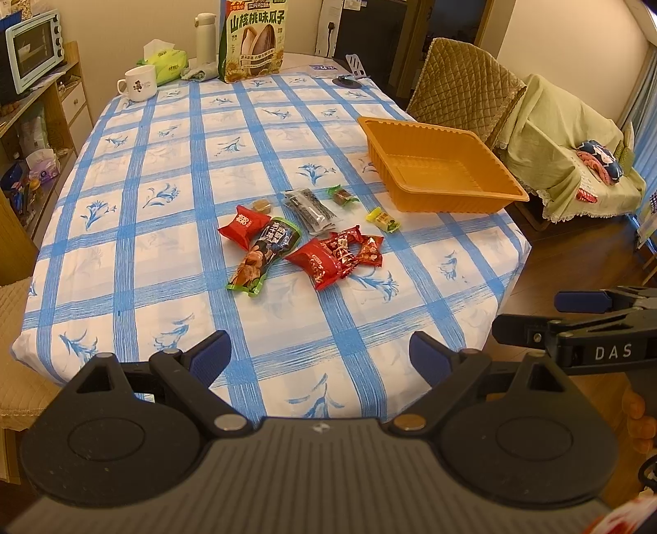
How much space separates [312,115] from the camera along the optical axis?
62.5 cm

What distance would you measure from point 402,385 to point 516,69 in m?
2.393

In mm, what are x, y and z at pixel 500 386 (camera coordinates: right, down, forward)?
(58, 41, 80)

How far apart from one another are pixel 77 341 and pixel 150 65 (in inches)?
28.24

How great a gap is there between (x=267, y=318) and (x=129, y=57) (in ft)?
5.042

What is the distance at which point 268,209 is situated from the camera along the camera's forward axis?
40.9 centimetres

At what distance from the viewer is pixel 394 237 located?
0.418 meters

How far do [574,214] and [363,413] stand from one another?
88.84 inches

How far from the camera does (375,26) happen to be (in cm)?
102.2

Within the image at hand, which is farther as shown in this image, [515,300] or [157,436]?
[515,300]

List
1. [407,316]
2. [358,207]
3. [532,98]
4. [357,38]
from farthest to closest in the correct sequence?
1. [532,98]
2. [357,38]
3. [358,207]
4. [407,316]

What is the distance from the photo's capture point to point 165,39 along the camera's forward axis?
40.85 inches

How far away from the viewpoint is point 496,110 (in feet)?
2.693

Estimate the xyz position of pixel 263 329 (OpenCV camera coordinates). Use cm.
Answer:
(-5.9, 7.2, 30.9)

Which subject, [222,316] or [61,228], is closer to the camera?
[222,316]

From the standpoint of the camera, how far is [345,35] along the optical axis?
1031 mm

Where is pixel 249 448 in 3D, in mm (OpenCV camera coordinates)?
(-14, 37, 51)

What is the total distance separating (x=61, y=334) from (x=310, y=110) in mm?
643

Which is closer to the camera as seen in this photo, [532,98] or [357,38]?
[357,38]

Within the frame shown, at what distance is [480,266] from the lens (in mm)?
409

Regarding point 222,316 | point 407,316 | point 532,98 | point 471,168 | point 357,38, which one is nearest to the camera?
point 222,316

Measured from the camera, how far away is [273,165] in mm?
484

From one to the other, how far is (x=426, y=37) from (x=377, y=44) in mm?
1981
